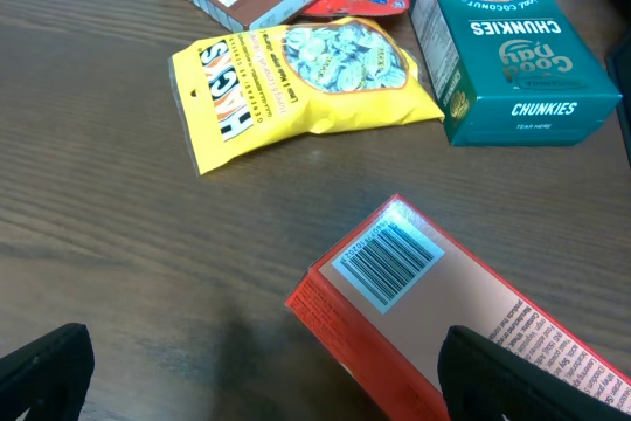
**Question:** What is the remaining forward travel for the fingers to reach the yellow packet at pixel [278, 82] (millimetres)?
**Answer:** Close to 179 millimetres.

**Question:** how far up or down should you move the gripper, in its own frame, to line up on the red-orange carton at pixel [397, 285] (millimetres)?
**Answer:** You'd move 23 millimetres down.

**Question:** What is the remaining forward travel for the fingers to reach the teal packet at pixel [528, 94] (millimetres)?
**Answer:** Close to 147 millimetres.

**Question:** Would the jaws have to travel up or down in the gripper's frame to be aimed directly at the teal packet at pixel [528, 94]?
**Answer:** Go up.

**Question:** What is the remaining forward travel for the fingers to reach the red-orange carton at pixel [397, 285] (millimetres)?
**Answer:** Close to 54 millimetres.

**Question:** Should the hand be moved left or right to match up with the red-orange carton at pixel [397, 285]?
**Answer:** Confirmed: right.

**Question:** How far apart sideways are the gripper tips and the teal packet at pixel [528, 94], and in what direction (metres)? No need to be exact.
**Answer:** Looks like 0.15 metres to the right.

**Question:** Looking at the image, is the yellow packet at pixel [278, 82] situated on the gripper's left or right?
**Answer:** Right, I think.

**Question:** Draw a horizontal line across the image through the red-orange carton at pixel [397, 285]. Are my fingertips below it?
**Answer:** Yes.

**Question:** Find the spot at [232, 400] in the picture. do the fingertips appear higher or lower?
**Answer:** The fingertips are higher in the picture.

